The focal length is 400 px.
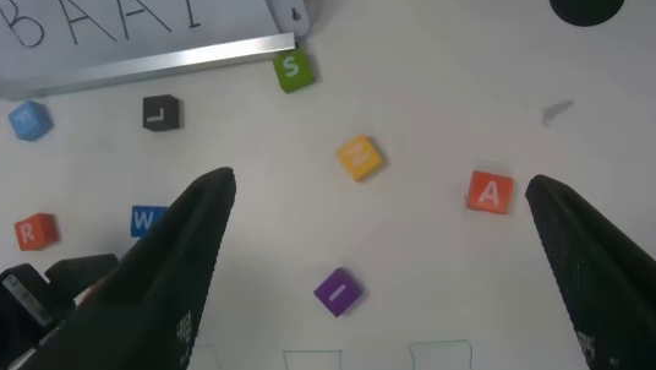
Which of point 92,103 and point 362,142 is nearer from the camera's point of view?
point 362,142

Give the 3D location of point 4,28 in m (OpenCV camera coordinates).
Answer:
(-0.292, -0.141, 0.379)

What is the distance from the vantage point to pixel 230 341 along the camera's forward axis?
14.15 inches

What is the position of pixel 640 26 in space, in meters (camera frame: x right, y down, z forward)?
(0.256, -0.130, 0.313)

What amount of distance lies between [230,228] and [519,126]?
270 mm

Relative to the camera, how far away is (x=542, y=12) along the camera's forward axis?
1.090 ft

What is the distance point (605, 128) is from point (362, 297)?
0.243 metres

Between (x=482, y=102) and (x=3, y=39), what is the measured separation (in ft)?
1.445

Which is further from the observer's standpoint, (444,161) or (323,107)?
(323,107)

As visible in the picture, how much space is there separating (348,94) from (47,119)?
1.039ft

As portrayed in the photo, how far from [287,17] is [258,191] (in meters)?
0.156

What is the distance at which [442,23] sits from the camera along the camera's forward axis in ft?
1.151

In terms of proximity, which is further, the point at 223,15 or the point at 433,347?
the point at 223,15

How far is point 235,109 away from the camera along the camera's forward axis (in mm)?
386

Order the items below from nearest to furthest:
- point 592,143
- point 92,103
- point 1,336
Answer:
1. point 1,336
2. point 592,143
3. point 92,103

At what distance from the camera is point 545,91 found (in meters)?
0.324

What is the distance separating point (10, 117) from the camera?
424 mm

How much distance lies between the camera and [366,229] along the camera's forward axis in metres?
0.344

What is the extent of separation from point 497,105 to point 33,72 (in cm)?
45.0

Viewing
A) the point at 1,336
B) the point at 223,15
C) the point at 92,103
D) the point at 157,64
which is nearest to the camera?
the point at 1,336

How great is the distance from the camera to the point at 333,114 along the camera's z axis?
1.192ft

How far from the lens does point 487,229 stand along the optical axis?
1.053 feet

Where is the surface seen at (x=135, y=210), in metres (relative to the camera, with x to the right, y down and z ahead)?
(-0.180, 0.024, 0.380)
